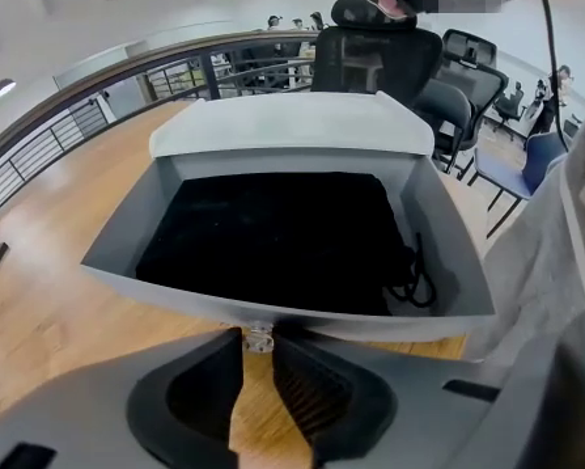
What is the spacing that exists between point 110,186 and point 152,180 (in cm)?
19.7

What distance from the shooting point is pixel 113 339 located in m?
0.102

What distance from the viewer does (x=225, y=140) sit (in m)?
0.144

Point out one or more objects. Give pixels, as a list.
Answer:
- small clear knob [259, 342]

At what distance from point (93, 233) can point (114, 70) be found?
84.6cm

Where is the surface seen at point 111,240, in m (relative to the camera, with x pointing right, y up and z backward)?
(-0.129, -0.005, -0.106)

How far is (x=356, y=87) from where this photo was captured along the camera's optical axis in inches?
24.27

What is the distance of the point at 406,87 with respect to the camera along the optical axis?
20.24 inches

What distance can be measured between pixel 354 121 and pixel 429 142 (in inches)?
2.60

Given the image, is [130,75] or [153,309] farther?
[130,75]

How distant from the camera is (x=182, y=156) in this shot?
0.165 meters

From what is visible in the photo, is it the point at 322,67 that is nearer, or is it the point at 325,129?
the point at 325,129

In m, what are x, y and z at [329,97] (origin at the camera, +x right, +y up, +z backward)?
(0.047, 0.158, -0.203)

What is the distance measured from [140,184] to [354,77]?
0.804m

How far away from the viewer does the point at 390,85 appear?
544 mm

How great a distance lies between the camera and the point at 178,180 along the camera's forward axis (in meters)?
0.176

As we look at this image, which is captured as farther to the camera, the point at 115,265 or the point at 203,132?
the point at 203,132

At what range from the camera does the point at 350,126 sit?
0.153m
